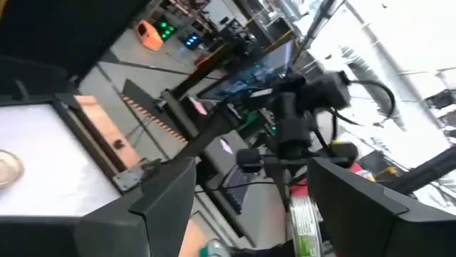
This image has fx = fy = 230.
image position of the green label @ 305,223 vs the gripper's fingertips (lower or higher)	Lower.
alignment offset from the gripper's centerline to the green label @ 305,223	Right: 3.8 inches, down: 7.2 inches.
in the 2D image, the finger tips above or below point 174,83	Below.
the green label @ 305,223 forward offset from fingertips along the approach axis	6.7 inches.
